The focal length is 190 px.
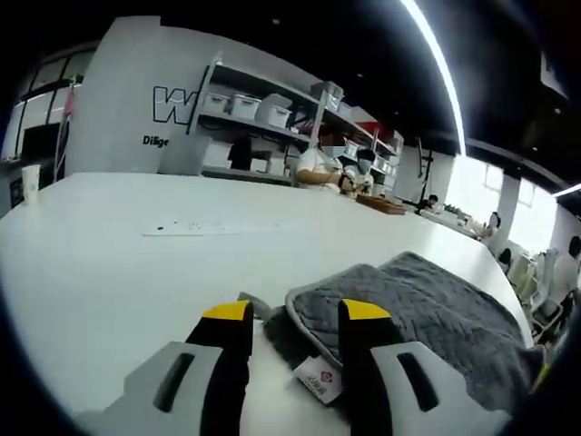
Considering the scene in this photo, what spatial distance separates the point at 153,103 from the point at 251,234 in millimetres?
2483

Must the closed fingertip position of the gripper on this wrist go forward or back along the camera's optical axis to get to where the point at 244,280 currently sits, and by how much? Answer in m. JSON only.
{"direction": "forward", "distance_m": 0.070}

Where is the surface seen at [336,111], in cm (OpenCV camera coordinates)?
(63.4, -158.9, 249.5)

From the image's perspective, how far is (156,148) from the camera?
5.873ft

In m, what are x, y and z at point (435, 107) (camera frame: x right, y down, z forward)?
(2.894, -2.257, 2.625)

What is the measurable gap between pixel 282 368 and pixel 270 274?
0.405ft

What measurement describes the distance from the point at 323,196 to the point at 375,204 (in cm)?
35.3

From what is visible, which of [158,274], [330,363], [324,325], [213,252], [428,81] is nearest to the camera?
[330,363]

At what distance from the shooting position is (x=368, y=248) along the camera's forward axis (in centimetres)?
38.1

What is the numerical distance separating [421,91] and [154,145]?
14.250 ft

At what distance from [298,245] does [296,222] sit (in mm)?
139

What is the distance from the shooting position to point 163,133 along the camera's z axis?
1781mm

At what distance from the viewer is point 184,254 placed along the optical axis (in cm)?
20.5

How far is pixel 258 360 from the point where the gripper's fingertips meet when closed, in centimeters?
5.6

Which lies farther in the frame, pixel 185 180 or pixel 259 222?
pixel 185 180

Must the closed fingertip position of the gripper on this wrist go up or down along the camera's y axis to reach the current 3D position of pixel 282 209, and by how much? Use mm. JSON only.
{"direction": "up", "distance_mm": 75}

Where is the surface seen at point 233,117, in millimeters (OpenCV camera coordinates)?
(-625, -1049, 1742)

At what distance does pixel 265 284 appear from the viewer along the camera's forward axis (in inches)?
7.70

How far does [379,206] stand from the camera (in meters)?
1.10

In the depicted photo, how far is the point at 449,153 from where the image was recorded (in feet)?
13.42

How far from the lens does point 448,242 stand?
0.71 metres

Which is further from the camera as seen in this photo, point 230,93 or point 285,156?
point 285,156

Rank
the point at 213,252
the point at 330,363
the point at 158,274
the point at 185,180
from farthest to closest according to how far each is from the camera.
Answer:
the point at 185,180
the point at 213,252
the point at 158,274
the point at 330,363

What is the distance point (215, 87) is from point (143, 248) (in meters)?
2.58

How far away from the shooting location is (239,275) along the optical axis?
200mm

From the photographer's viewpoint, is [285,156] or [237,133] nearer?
[237,133]

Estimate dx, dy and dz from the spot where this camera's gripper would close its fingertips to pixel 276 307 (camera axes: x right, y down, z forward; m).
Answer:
(-0.013, 0.031, 0.039)
